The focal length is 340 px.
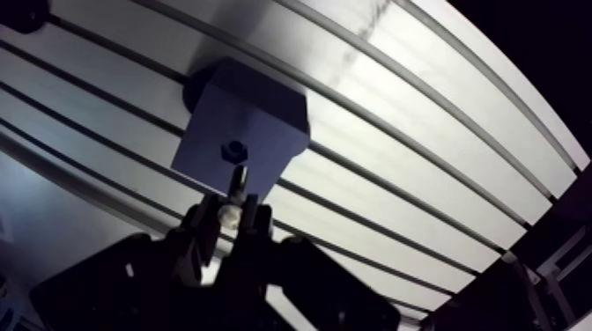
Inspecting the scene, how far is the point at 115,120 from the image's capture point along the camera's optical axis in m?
0.294

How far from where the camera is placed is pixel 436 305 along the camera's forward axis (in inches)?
17.59

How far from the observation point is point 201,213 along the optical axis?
0.498 feet

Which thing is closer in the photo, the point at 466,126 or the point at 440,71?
the point at 440,71

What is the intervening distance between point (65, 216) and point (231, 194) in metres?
0.309

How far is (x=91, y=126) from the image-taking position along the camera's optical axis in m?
0.298

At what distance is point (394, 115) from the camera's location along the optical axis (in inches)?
11.29

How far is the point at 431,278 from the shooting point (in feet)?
1.349

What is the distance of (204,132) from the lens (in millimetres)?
222

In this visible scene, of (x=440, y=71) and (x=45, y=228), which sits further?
(x=45, y=228)

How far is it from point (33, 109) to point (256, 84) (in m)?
0.262

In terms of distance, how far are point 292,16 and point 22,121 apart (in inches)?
12.61

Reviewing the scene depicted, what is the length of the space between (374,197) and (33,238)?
47.3 centimetres

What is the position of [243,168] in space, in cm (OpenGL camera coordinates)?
(-2.8, 0.4, -19.5)

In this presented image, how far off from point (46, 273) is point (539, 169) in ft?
2.348

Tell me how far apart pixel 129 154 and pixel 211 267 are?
162 mm

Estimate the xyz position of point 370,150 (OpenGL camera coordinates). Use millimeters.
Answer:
(72, 23, -306)

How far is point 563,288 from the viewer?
204.3 centimetres

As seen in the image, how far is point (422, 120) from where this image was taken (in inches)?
11.33

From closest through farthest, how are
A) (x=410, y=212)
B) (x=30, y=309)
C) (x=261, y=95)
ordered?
(x=261, y=95) → (x=410, y=212) → (x=30, y=309)

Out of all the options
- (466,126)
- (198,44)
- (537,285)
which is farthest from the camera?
(537,285)

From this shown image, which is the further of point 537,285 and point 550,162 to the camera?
point 537,285

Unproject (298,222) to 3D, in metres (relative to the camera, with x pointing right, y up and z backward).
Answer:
(0.006, -0.051, -0.358)
